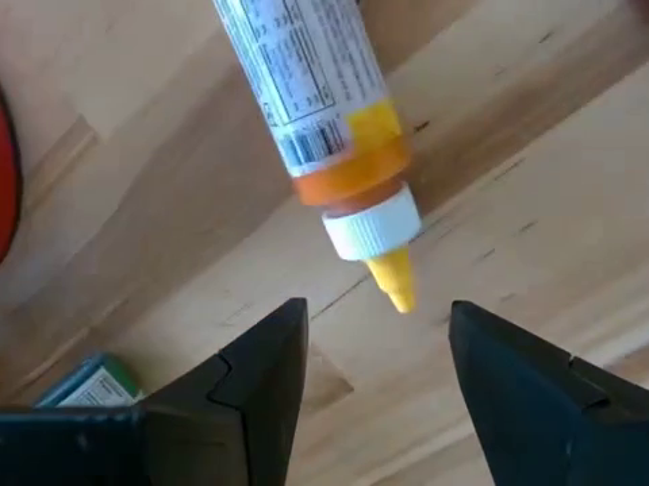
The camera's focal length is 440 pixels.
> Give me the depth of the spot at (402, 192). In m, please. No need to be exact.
0.13 m
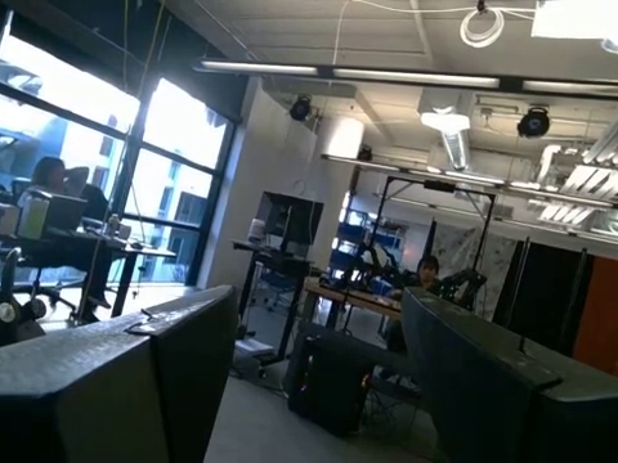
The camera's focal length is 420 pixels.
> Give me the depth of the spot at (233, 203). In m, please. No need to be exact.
5.35 m
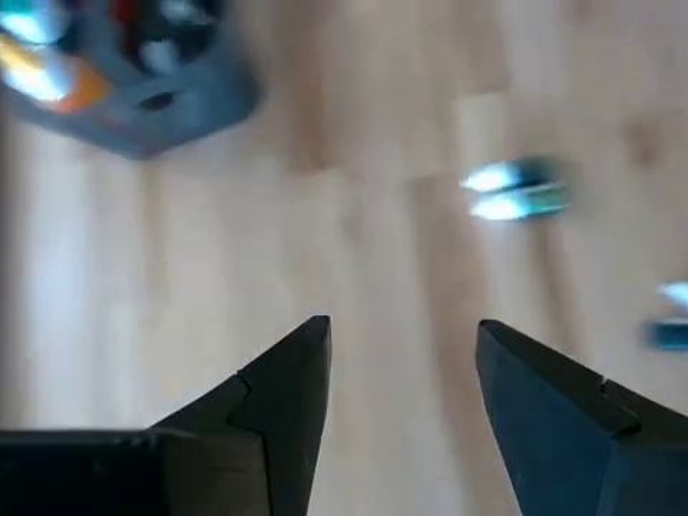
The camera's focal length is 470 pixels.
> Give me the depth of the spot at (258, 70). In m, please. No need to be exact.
0.35 m
